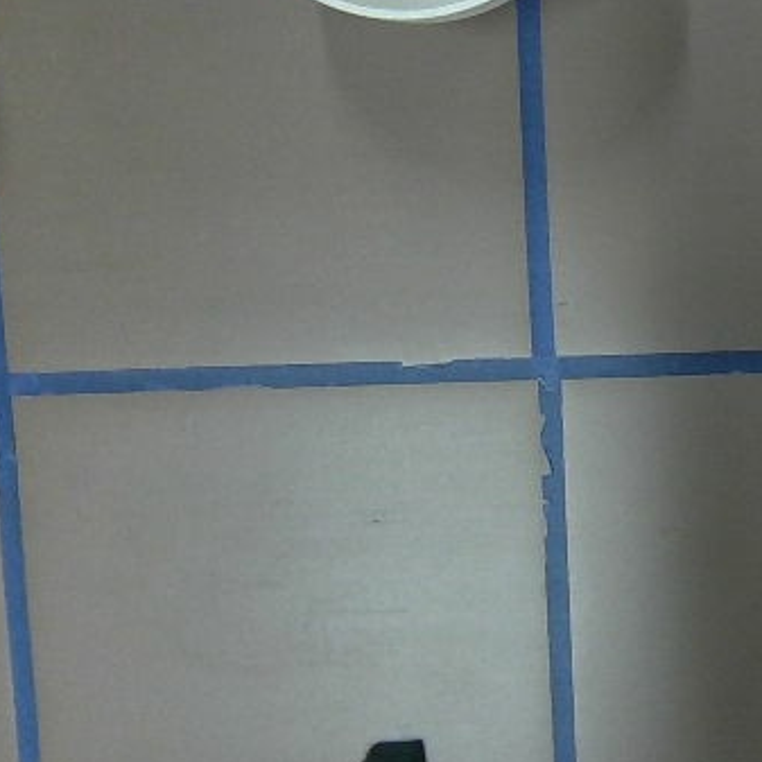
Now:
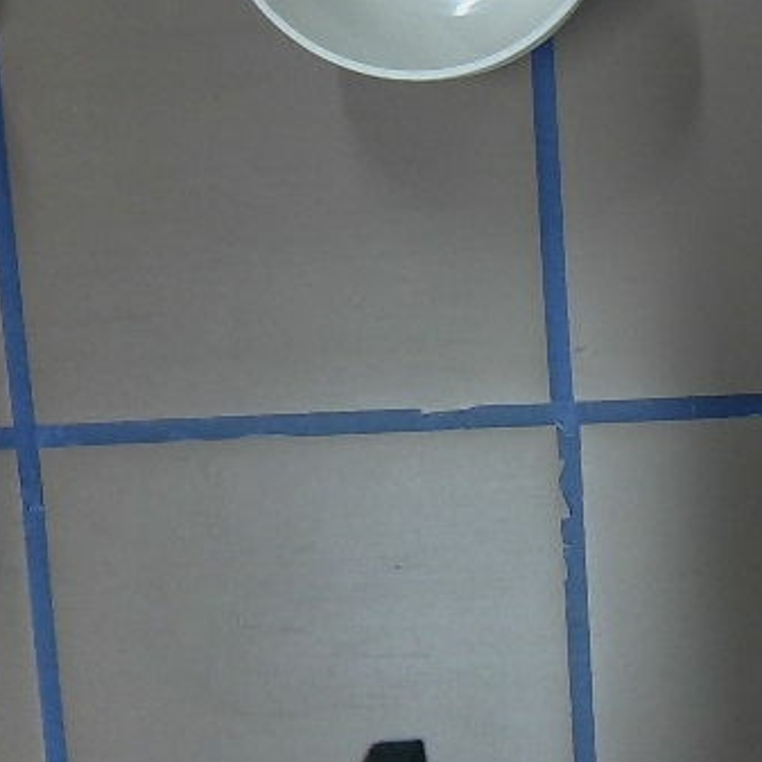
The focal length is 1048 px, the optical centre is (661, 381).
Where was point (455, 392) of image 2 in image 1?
[436, 345]
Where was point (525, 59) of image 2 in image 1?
[511, 7]
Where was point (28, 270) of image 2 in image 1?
[3, 216]
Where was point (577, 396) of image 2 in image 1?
[559, 351]
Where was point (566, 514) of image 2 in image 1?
[547, 470]
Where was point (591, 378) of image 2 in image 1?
[573, 333]
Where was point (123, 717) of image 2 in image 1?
[93, 672]
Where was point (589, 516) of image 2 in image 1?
[569, 472]
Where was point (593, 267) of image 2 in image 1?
[577, 221]
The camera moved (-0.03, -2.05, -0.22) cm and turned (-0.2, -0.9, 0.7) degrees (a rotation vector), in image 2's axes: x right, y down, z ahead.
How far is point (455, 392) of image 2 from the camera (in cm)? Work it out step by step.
Match in image 1: (436, 345)
Lens distortion: small
With the camera's turn undone = (436, 345) rotated by (0.2, 0.9, -0.7) degrees = (453, 344)
Disparity in y = 344 - 392 = -48 px
Pixels from centre = 344 - 381 = -37 px
Depth = (focal length * move down - pixels from centre * move ahead) / disparity = (1048 * (-2.05) - (-37) * (-0.22)) / (-48) = (-2148.4 - 8.14) / (-48) = -2156.54 / (-48) = 44.9 cm
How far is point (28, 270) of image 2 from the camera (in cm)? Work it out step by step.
Match in image 1: (3, 216)
Lens distortion: small
With the camera's turn undone = (3, 216) rotated by (0.2, 0.9, -0.7) degrees = (23, 222)
Disparity in y = 222 - 270 = -48 px
Pixels from centre = 222 - 381 = -159 px
Depth = (focal length * move down - pixels from centre * move ahead) / disparity = (1048 * (-2.05) - (-159) * (-0.22)) / (-48) = (-2148.4 - 34.98) / (-48) = -2183.38 / (-48) = 45.5 cm
